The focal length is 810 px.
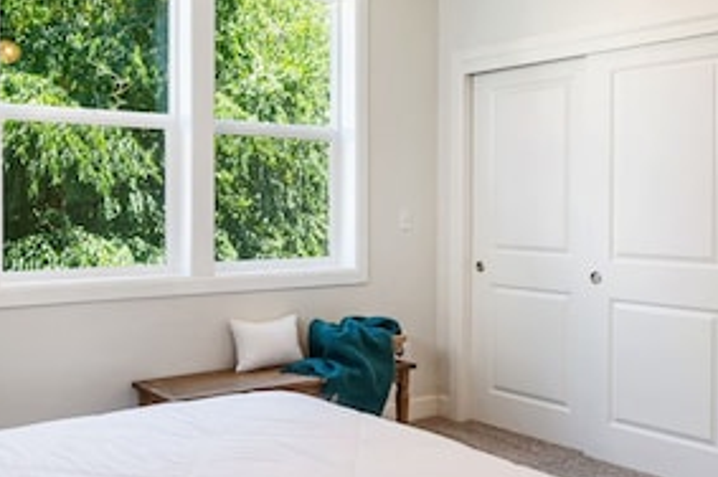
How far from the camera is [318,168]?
4373 mm

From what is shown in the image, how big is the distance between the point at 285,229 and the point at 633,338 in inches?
69.7

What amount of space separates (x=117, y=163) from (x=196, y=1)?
2.75 ft

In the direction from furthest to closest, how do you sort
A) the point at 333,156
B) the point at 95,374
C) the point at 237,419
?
the point at 333,156 > the point at 95,374 > the point at 237,419

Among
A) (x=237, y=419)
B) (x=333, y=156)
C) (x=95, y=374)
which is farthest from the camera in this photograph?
(x=333, y=156)

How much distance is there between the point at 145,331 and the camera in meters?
3.61

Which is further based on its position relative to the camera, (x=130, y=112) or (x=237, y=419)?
(x=130, y=112)

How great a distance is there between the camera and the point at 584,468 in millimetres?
3882

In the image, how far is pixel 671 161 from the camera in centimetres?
372

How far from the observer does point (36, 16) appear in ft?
11.0

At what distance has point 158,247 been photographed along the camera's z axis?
378cm

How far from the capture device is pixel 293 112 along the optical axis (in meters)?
4.23

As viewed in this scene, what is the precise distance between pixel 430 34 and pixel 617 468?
2488 mm

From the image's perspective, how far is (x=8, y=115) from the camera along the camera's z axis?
3.26 m

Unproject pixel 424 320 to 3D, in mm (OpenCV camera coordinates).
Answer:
(366, 467, 4718)

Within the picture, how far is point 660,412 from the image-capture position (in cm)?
379

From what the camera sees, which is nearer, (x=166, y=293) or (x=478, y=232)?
(x=166, y=293)

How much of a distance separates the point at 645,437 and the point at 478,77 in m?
2.06

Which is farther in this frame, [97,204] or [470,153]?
[470,153]

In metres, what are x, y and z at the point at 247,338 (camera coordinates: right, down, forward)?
(-0.53, 0.47, 3.83)

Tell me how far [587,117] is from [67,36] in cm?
247

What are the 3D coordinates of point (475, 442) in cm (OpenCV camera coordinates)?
(59, 104, 425)

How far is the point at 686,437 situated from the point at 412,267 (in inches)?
64.6
